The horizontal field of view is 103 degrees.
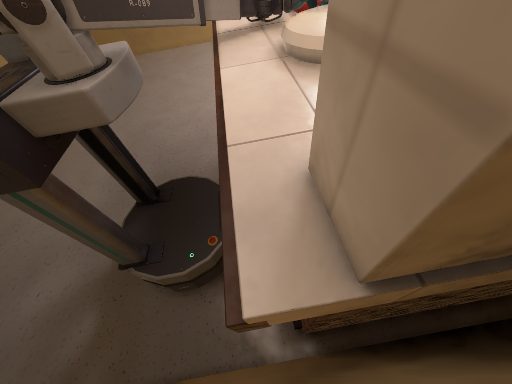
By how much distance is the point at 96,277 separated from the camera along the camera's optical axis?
1.18 meters

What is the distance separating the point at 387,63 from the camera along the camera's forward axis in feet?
0.31

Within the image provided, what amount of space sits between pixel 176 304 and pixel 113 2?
115.9 cm

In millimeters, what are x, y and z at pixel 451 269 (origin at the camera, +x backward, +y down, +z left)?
(-170, 65, -163)

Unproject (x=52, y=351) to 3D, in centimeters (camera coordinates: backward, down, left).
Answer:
(-97.6, 76.3, 97.3)

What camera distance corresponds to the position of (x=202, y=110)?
2.23 m

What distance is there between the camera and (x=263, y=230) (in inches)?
8.36

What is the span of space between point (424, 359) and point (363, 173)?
216 mm

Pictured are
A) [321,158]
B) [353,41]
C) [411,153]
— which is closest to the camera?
[411,153]

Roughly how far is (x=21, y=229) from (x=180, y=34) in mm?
3735

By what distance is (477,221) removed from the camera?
99 mm

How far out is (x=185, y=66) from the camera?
3102mm

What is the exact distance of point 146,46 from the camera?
12.004 ft

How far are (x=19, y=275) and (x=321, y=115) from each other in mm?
1926

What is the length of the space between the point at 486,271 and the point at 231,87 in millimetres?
451

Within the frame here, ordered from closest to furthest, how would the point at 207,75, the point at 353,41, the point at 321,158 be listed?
the point at 353,41 → the point at 321,158 → the point at 207,75

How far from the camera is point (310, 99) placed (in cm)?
36.0

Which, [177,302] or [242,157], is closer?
[242,157]

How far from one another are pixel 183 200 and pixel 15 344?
1068 mm

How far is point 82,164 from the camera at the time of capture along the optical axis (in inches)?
73.48

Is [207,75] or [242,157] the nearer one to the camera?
[242,157]

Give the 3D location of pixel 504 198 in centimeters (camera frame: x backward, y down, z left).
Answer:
(-8.3, 0.3, -10.1)

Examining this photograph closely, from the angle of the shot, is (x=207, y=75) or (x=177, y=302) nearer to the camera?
(x=177, y=302)
